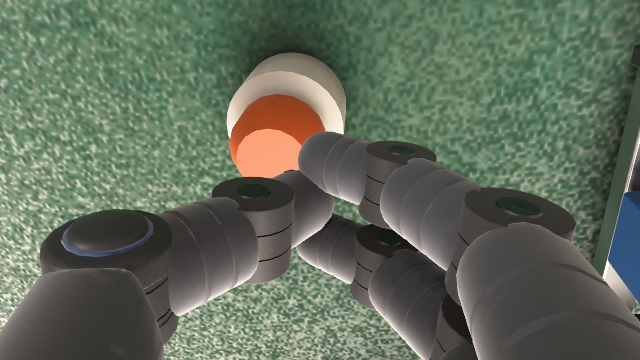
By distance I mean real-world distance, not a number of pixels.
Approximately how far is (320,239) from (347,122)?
18.0 cm

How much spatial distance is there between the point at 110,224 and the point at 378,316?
0.361 m

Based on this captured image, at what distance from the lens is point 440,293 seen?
0.371 feet

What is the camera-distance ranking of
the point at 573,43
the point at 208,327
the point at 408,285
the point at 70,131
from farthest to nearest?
the point at 208,327 → the point at 70,131 → the point at 573,43 → the point at 408,285

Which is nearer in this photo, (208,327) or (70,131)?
(70,131)

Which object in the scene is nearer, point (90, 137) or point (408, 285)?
point (408, 285)

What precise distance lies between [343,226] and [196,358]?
406 mm

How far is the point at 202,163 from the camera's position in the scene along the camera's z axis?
342 millimetres

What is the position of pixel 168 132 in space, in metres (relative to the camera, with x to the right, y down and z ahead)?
(-0.119, -0.037, 0.331)

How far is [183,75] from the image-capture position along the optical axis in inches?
12.02

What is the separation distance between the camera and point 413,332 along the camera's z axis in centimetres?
11.3

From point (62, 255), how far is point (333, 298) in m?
0.343

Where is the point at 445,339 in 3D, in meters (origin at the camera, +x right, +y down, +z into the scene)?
(0.031, 0.039, 0.103)

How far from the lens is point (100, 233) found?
0.289ft

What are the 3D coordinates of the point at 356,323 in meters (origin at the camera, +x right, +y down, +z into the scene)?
(0.037, 0.144, 0.422)

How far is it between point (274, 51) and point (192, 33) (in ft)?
0.188

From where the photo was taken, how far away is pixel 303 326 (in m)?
0.432

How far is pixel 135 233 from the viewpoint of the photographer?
0.298ft

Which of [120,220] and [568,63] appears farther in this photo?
[568,63]

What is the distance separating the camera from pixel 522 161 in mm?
316

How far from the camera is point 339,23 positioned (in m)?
0.277

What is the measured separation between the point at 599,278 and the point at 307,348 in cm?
41.5

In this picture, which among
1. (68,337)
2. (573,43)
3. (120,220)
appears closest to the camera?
(68,337)
